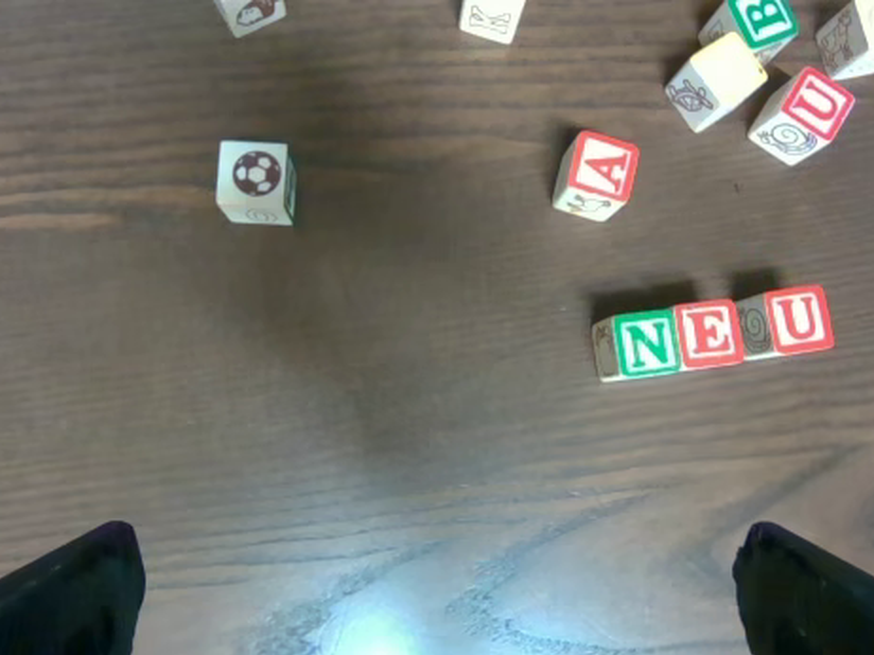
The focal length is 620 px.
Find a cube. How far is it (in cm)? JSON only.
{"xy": [721, 74], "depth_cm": 29.7}
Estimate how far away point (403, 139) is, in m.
0.313
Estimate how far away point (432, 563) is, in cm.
29.0
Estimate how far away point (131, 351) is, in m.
0.291
